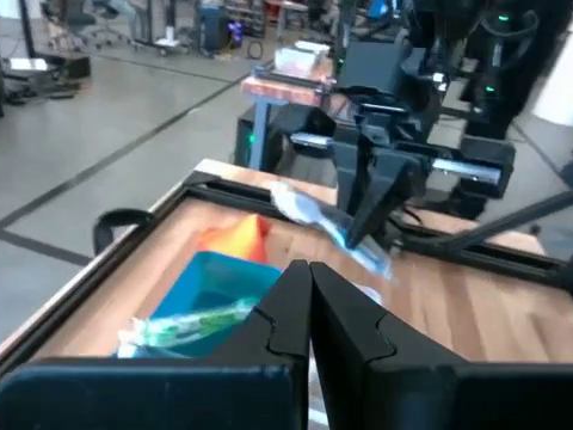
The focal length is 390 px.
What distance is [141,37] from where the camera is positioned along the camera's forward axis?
5.454 m

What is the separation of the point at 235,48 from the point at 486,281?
18.428 ft

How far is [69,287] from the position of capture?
1.657 ft

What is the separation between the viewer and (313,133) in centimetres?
33.7

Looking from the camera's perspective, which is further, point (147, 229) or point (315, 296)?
point (147, 229)

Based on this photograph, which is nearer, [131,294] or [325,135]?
[325,135]

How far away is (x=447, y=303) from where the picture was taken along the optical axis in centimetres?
61.8

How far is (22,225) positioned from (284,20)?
14.062 feet

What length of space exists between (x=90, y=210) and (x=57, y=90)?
7.322 feet

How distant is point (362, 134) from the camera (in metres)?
0.310

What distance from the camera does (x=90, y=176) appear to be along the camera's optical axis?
97.45 inches

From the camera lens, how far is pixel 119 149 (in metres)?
2.863

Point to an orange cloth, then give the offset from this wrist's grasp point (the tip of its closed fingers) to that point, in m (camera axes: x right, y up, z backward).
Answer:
(247, 234), offset (-0.066, -0.010, -0.479)

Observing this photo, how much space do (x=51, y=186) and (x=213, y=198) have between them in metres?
2.002

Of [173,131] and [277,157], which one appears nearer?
[277,157]

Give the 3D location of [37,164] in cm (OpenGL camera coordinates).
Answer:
(-166.6, 34.0, -250.9)

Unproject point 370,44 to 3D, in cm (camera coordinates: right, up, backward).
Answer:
(5.6, 11.3, -26.0)

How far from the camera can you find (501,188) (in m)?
0.276
